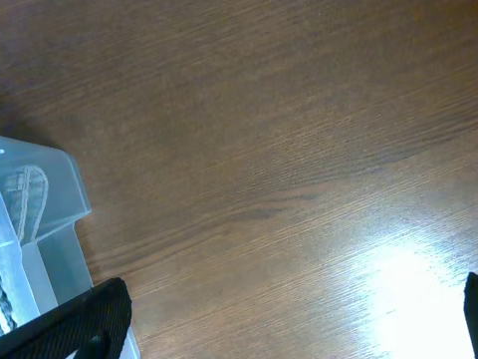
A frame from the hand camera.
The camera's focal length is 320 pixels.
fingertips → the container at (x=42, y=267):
0.197 metres
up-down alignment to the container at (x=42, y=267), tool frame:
down: 0.069 metres
